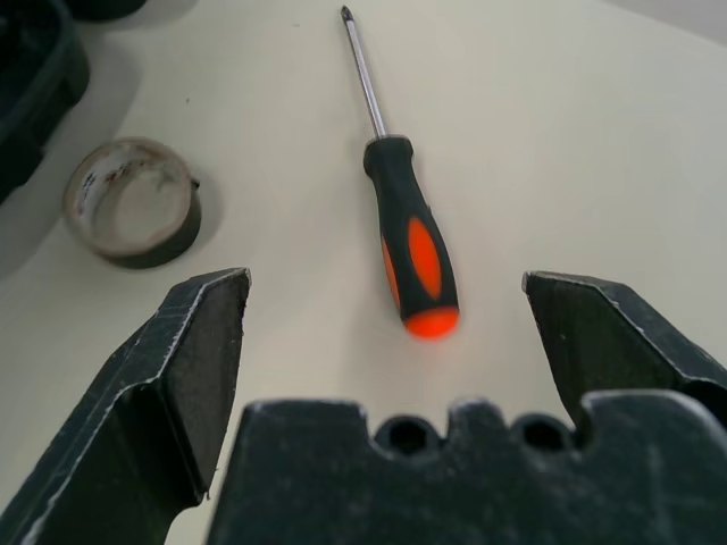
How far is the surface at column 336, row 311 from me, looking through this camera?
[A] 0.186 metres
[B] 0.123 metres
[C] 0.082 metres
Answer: [A]
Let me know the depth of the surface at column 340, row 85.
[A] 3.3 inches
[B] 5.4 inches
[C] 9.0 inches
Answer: [C]
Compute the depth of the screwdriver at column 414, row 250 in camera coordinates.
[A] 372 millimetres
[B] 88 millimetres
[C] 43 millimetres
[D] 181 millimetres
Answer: [D]
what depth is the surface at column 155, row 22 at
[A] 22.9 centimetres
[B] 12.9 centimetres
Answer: [A]
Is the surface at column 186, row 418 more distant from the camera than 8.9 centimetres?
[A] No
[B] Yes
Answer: [A]
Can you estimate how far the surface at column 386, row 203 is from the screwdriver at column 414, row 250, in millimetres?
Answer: 24 millimetres.
